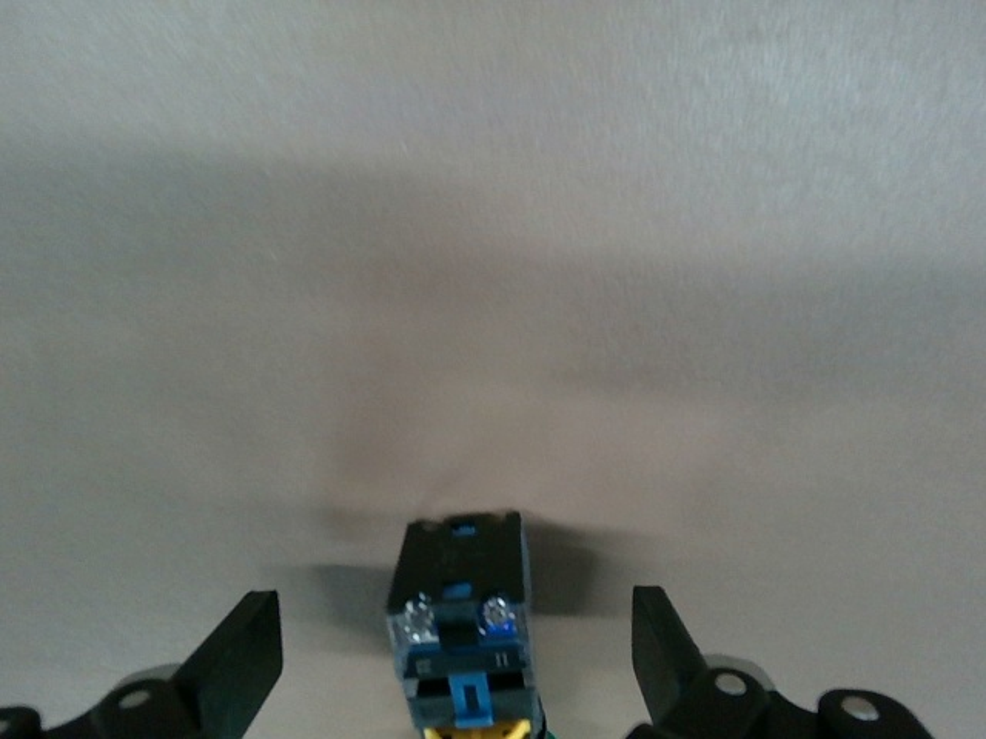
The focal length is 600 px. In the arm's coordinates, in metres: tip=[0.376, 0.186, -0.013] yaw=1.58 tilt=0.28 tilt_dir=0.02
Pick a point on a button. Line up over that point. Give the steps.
Button: pixel (462, 624)
Going straight down, the gripper lands at: (460, 601)
Error right in the image ≈ 0.003 m
Error up in the image ≈ 0.025 m (measured parallel to the ground, though from here the point appears below the landing spot)
Image right, in the arm's axes = (cos(yaw), sin(yaw)) = (cos(1.58), sin(1.58)) = (-0.009, 1.000)
Image up, in the arm's axes = (-sin(yaw), cos(yaw)) = (-1.000, -0.009)
Move = error right · image right + error up · image up = 0.003 · (-0.009, 1.000) + 0.025 · (-1.000, -0.009) = (-0.025, 0.003) m
New position = tip + move = (0.376, 0.186) + (-0.025, 0.003) = (0.351, 0.189) m
Length of the move = √((-0.025)² + 0.003²) = 0.025 m
Lined up before moving (within 0.02 m)? 0.025 ≥ 0.02, so no
